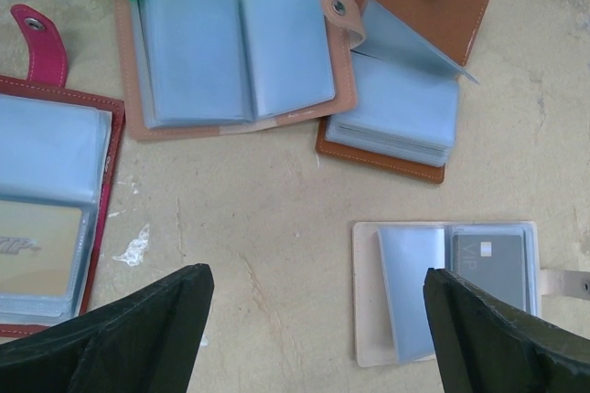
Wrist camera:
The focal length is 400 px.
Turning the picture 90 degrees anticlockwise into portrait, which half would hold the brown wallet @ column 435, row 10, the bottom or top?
top
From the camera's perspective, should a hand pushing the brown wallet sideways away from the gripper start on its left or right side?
left
